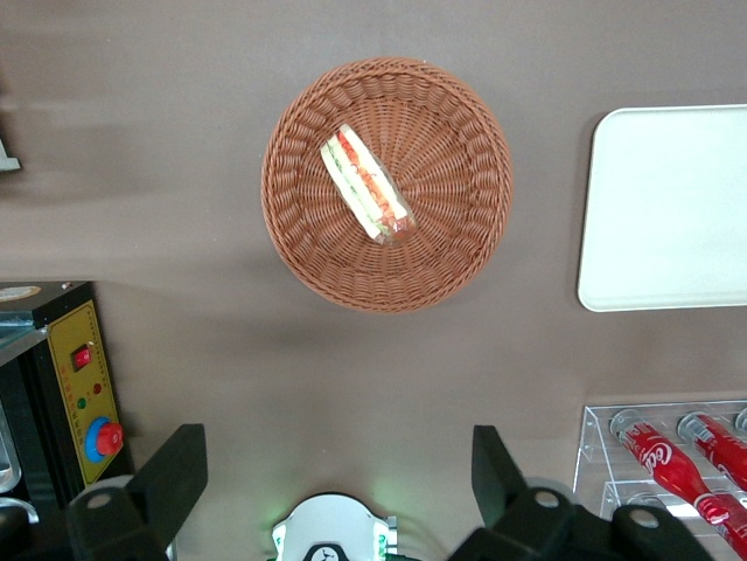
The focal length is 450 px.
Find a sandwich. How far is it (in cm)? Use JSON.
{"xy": [365, 184], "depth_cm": 48.5}
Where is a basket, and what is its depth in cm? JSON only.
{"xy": [467, 250], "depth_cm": 57.4}
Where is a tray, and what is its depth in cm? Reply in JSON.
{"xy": [667, 210], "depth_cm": 59.8}
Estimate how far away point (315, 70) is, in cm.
53.8
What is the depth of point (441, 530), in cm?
75.0
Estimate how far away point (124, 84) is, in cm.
53.7
